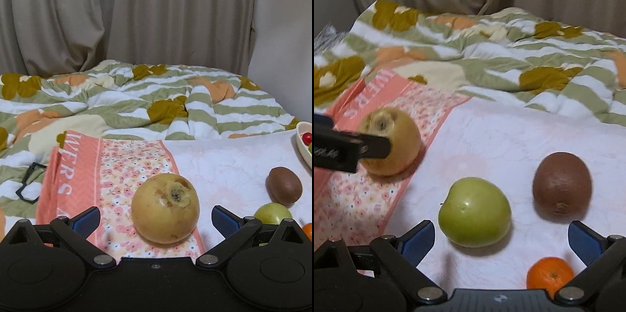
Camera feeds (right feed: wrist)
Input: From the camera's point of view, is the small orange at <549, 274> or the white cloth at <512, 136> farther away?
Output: the white cloth
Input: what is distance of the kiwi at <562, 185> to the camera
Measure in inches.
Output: 7.3 in
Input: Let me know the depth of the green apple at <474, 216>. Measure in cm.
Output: 16.4 cm
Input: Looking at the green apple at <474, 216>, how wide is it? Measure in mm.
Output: 53 mm
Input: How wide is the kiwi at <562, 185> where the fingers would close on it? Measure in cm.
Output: 5.0 cm
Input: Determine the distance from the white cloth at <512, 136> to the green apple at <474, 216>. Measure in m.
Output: 0.131 m
